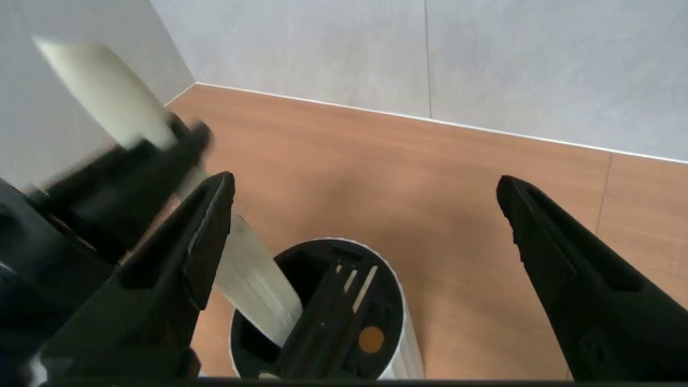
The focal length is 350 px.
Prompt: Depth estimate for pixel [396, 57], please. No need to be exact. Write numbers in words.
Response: Sixty-eight centimetres.

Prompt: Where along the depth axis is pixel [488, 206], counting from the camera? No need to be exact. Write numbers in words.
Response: Fifty-six centimetres.

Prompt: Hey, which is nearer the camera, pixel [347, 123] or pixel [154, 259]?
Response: Pixel [154, 259].

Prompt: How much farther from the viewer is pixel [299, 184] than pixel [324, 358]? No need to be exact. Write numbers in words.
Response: Forty-four centimetres.

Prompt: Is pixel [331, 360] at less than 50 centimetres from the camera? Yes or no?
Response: Yes.

